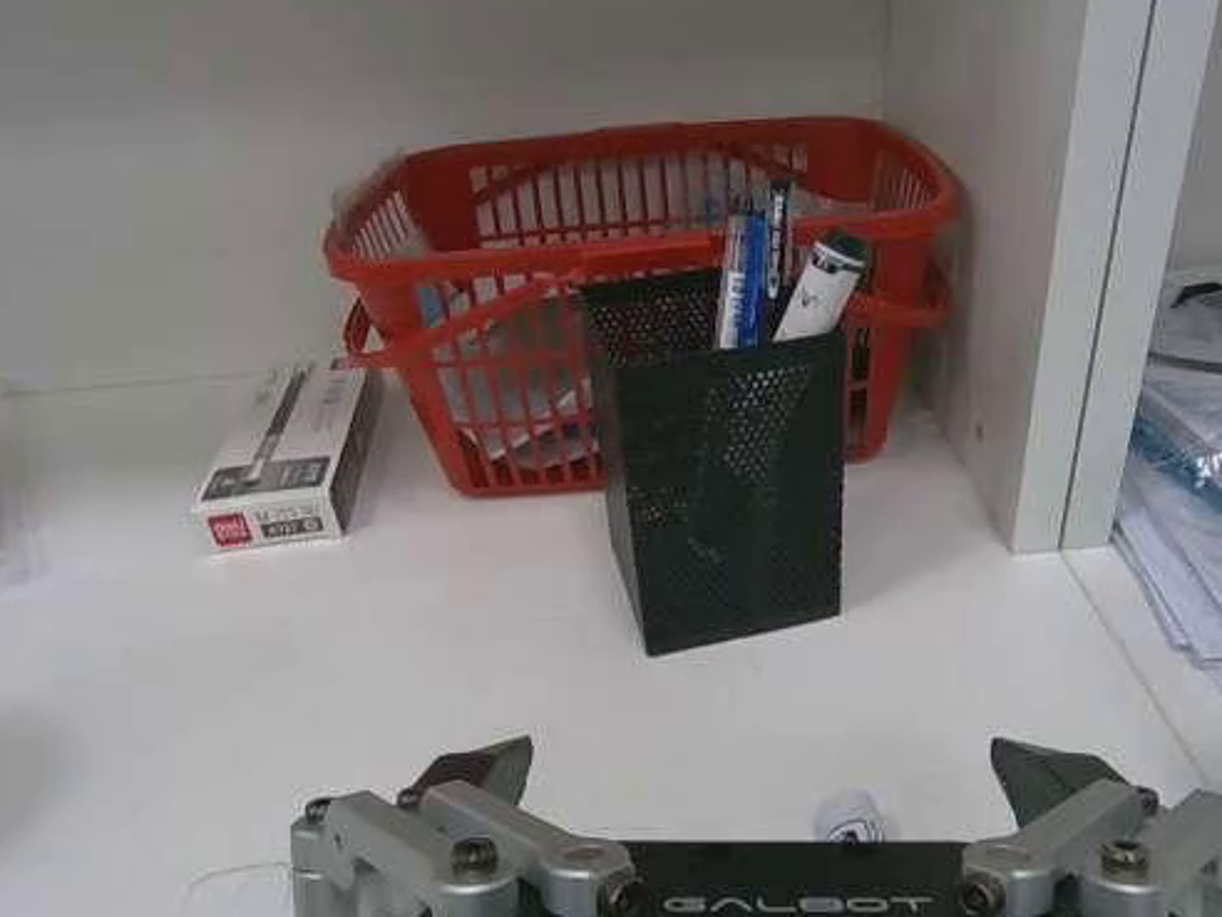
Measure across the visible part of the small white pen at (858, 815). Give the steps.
Physical size ≈ 1.8 cm
Opposite edges: (815, 815), (882, 815)
Size in the image = 882 - 815 = 67 px
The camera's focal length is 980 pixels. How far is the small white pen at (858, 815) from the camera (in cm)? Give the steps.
Depth = focal length × physical size / size in the image = 980 × 1.8 / 67 = 26.3 cm
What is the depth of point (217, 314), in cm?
53.6
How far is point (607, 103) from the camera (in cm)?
49.1
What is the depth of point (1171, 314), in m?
0.46
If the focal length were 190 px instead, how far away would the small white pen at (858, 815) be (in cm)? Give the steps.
Depth = focal length × physical size / size in the image = 190 × 1.8 / 67 = 5.1 cm
